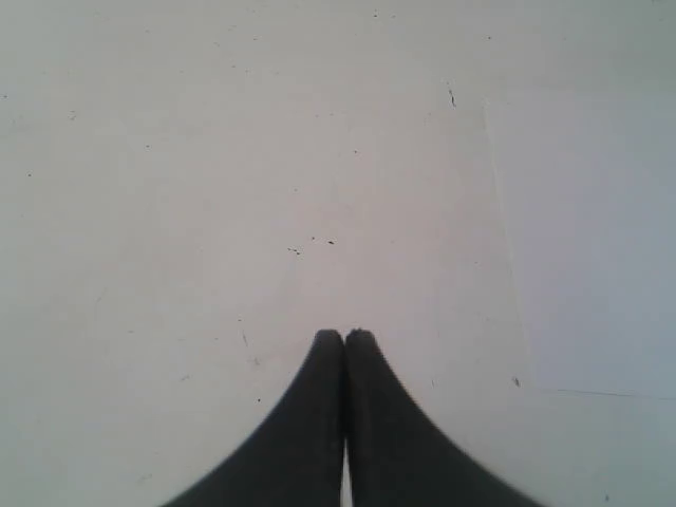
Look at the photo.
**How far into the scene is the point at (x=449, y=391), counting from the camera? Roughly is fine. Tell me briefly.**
Relative to the camera, the point at (x=449, y=391) sits at a depth of 25 centimeters.

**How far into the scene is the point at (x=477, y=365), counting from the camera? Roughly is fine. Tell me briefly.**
Relative to the camera, the point at (x=477, y=365) sits at a depth of 26 centimeters.

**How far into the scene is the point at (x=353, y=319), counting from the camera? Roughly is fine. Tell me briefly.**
Relative to the camera, the point at (x=353, y=319) sits at a depth of 28 centimeters.

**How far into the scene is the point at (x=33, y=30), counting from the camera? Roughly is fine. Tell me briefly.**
Relative to the camera, the point at (x=33, y=30) sits at a depth of 47 centimeters.

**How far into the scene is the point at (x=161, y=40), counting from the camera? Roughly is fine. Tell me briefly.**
Relative to the camera, the point at (x=161, y=40) sits at a depth of 46 centimeters.

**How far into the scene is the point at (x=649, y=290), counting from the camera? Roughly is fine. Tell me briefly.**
Relative to the camera, the point at (x=649, y=290) sits at a depth of 29 centimeters.

